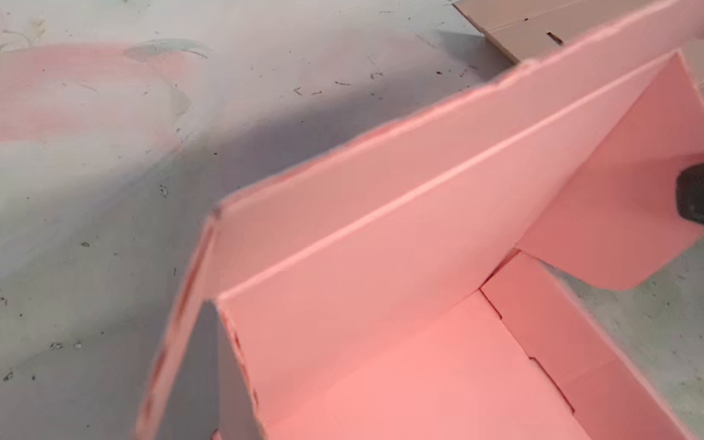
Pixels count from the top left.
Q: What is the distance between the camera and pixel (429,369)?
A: Depth: 0.243 m.
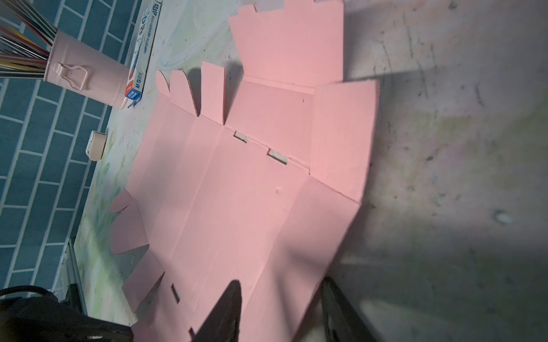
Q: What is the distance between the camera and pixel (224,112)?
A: Depth: 0.178 m.
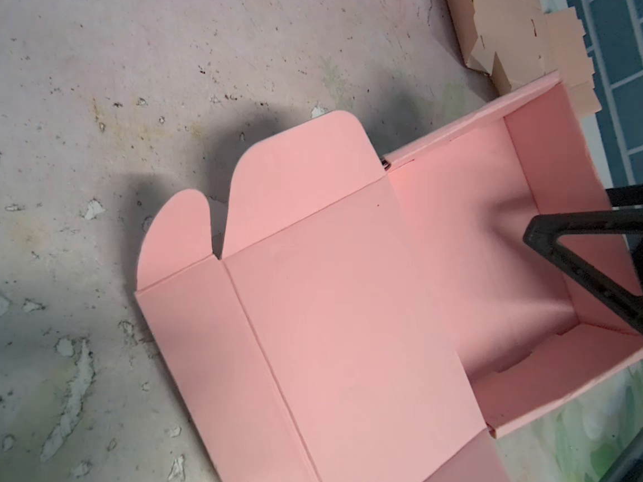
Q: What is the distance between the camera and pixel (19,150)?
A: Depth: 0.122 m.
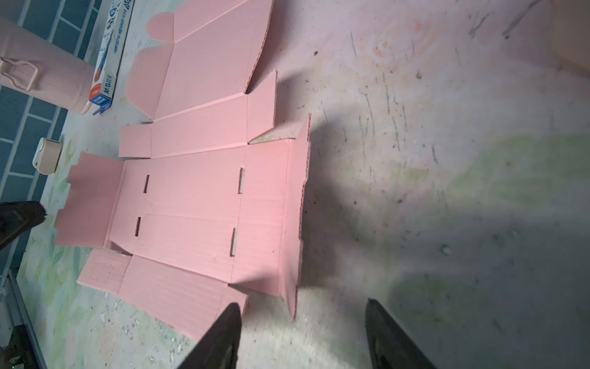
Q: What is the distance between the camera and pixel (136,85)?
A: Depth: 0.239 m.
